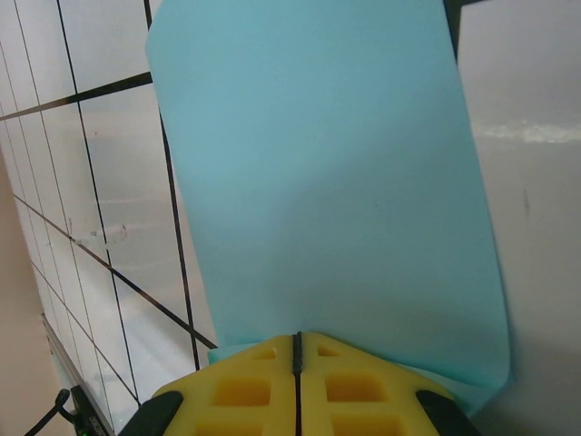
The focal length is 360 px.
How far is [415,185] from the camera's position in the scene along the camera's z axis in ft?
0.206

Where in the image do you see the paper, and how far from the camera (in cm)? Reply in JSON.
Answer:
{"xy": [327, 183], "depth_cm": 7.8}

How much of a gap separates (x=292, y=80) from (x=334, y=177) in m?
0.023

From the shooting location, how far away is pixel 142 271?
0.587 ft

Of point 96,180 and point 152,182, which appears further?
point 96,180

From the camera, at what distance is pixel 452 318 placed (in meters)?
0.063

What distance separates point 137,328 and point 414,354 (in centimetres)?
18.2

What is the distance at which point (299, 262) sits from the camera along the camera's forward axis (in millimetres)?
91

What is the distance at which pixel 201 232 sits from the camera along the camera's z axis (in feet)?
0.406

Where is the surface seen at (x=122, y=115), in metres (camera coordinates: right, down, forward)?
(-0.072, -0.045, 0.153)

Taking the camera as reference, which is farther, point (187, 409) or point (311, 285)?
point (311, 285)

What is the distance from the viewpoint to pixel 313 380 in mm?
67

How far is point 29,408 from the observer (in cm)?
61.3

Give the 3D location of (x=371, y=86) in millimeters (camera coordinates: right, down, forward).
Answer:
(15, -24, 64)

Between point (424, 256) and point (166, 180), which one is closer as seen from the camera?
point (424, 256)

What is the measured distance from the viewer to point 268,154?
90 millimetres

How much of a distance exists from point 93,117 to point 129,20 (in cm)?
6.9
